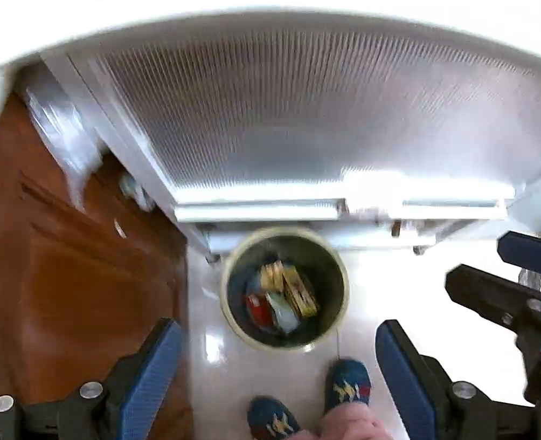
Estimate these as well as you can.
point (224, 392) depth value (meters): 0.74
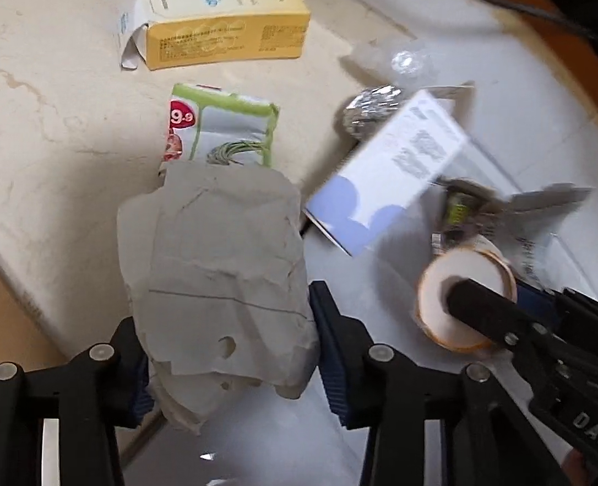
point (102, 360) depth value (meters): 0.07
